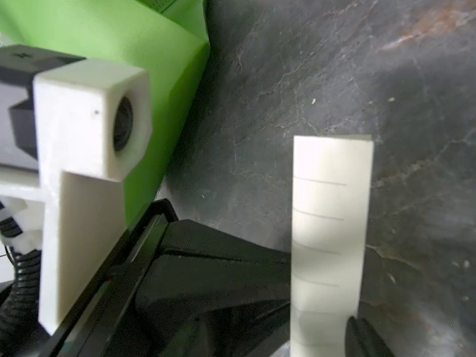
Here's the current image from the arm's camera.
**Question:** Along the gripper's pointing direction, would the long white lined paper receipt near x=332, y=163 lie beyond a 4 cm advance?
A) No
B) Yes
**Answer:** A) No

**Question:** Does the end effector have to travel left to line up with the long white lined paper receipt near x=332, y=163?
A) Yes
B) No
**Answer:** B) No

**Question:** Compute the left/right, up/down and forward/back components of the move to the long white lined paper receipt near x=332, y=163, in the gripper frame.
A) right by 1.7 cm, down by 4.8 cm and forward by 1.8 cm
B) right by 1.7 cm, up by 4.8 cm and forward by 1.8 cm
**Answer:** B) right by 1.7 cm, up by 4.8 cm and forward by 1.8 cm

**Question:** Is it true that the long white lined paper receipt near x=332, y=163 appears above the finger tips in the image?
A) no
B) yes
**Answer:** B) yes

